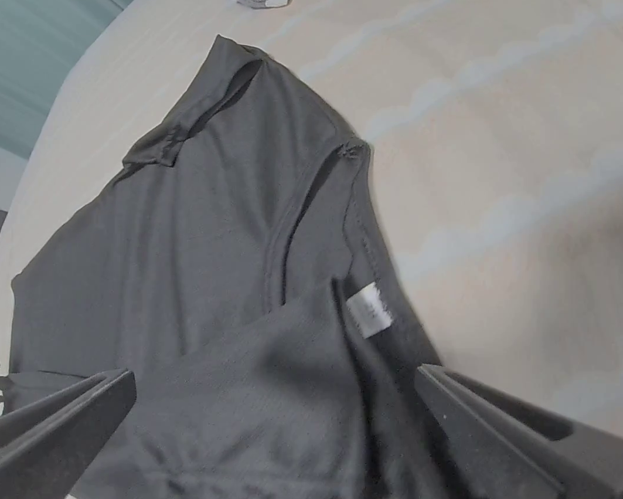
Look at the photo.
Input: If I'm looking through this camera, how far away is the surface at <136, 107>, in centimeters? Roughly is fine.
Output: 34 centimeters
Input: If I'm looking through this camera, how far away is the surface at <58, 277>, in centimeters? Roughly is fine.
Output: 31 centimeters
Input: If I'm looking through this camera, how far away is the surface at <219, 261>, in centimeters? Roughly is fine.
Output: 18 centimeters
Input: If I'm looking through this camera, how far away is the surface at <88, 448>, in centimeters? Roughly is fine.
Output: 6 centimeters
